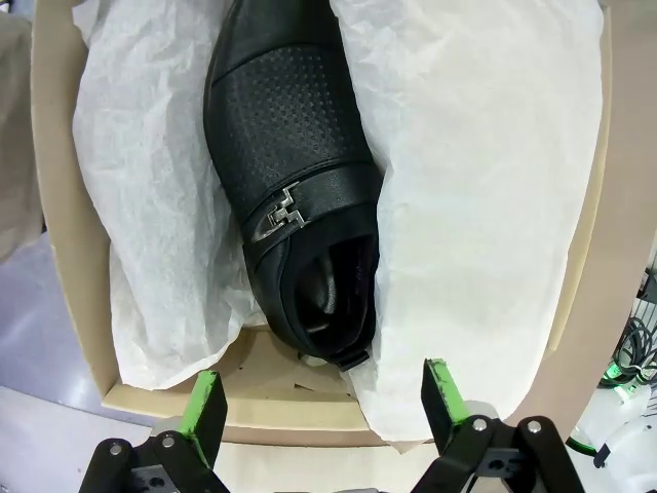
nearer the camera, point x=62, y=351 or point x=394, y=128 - point x=394, y=128
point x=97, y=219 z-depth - 0.238 metres
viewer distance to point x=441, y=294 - 0.209 metres
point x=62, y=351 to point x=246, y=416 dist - 1.882 metres
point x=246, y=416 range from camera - 0.256 metres
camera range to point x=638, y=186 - 0.299 metres
